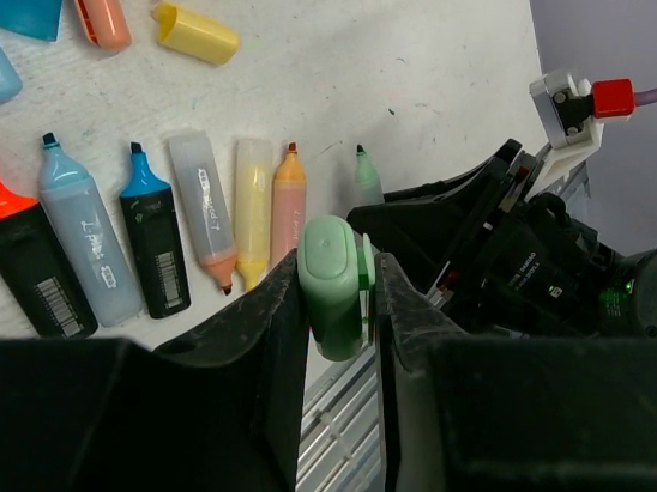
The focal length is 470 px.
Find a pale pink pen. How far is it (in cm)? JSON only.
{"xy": [289, 186], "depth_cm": 31.6}
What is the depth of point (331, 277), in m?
0.117
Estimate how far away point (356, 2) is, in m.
0.359
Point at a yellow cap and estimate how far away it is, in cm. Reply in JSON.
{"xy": [193, 34], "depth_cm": 25.6}
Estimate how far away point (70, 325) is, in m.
0.232
